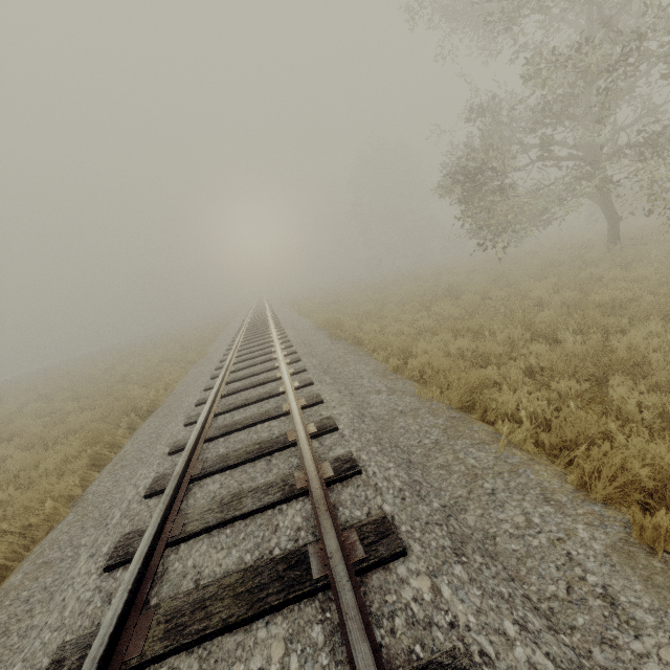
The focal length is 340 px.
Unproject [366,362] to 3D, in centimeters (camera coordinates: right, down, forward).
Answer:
(74, 64, 773)

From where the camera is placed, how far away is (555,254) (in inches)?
690

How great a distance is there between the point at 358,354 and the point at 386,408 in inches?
145

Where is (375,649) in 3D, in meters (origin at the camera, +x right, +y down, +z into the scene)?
(0.22, 1.69, 1.79)

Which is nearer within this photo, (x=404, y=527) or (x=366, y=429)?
(x=404, y=527)

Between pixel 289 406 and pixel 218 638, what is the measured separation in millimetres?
3482

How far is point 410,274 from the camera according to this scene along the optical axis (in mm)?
29000

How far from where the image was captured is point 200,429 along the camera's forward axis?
5.25 metres

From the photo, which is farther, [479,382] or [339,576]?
[479,382]

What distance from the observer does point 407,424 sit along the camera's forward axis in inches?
175

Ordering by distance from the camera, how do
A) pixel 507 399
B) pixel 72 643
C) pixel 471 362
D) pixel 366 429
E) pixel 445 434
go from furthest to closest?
pixel 471 362, pixel 507 399, pixel 366 429, pixel 445 434, pixel 72 643

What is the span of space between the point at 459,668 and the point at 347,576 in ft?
2.31

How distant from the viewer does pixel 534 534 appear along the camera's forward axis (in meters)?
2.45

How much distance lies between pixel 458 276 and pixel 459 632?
18.7m

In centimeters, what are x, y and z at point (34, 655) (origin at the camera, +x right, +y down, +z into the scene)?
(-217, 232, 242)

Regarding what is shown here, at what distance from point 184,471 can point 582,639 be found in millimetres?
4023

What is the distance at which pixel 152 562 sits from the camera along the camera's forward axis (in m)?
2.86

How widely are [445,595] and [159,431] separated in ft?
20.7

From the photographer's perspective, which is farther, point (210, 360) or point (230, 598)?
point (210, 360)

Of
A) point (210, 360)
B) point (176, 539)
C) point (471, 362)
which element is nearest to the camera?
point (176, 539)

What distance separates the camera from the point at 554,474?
3113mm

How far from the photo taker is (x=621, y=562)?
6.99 ft
